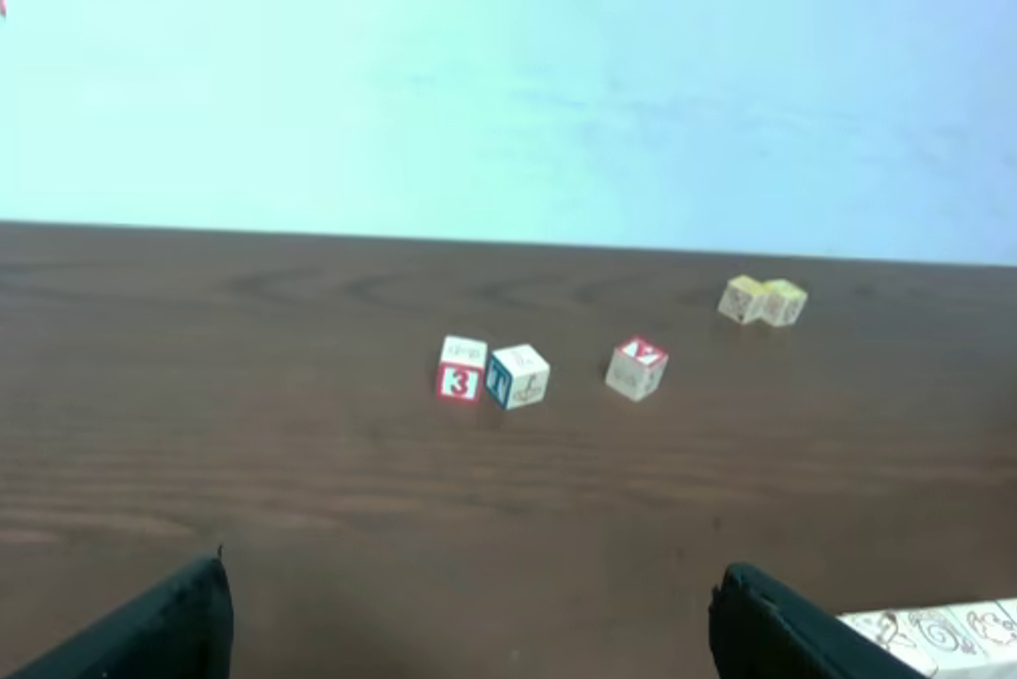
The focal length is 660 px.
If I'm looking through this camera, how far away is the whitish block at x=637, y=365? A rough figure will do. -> around 18 inches
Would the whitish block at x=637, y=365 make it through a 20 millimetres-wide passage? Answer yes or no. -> no
